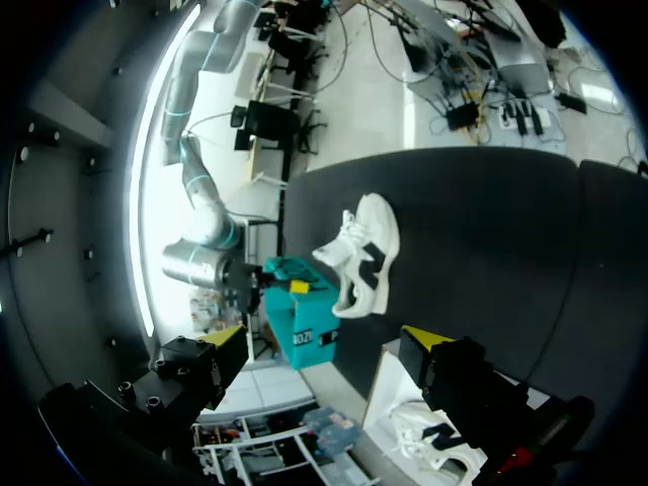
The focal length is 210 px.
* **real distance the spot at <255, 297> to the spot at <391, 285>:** 30.7 cm
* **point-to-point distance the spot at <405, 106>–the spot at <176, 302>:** 396.1 cm
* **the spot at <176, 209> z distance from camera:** 258.7 cm
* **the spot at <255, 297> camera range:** 44.3 cm
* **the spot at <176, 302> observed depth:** 287.2 cm
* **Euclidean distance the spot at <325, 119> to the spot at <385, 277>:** 240.6 cm
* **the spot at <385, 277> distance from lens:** 46.2 cm
